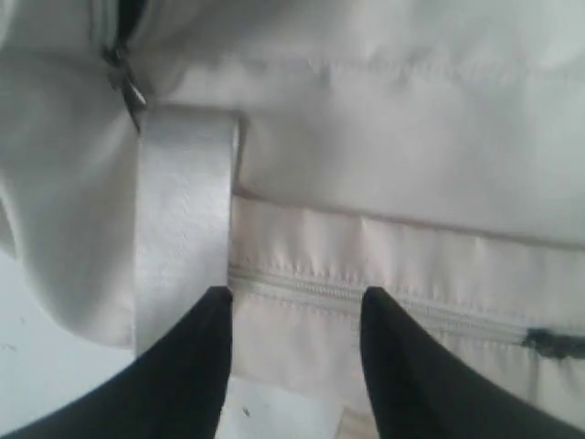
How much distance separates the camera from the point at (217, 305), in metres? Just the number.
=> 0.104
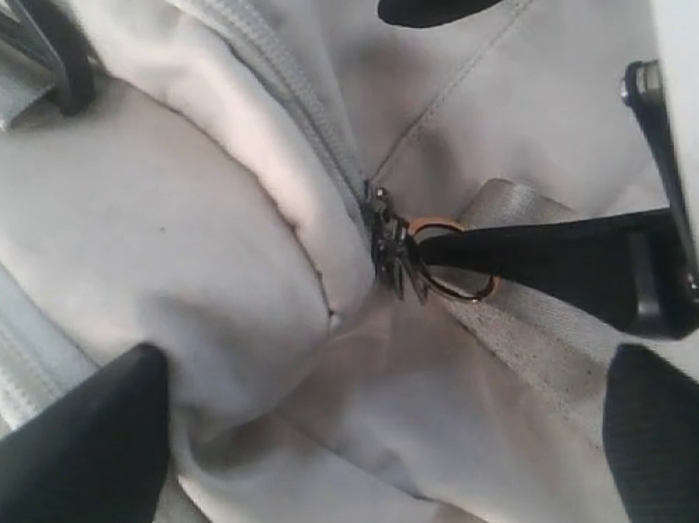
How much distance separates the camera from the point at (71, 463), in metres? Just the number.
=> 0.090
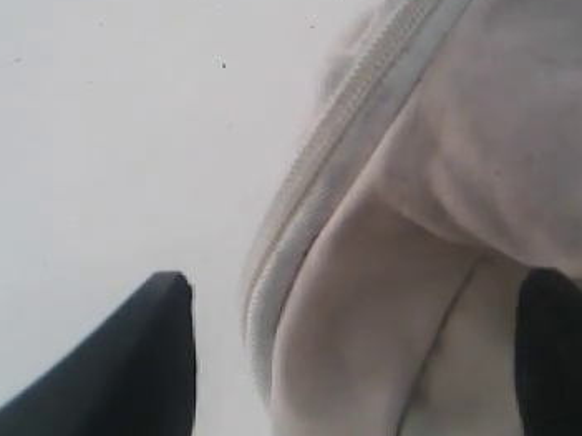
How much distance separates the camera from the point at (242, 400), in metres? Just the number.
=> 0.343
